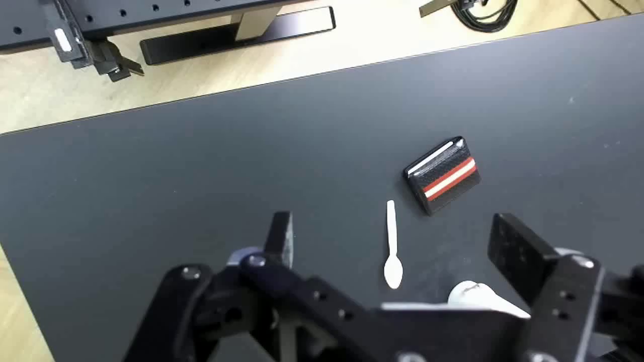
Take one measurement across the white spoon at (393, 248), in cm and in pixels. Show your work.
Physical span ≈ 15.1 cm
Edges: (393, 201), (393, 288)
Apparent span = 288 - 201 = 87 px
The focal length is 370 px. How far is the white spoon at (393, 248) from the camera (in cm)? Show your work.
Depth = focal length × physical span / apparent span = 370 × 15.1 / 87 = 64.2 cm
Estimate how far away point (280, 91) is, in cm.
51.6
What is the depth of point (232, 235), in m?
0.54
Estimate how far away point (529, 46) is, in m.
0.60
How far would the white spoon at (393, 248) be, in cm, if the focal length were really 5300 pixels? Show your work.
Depth = focal length × physical span / apparent span = 5300 × 15.1 / 87 = 919.9 cm
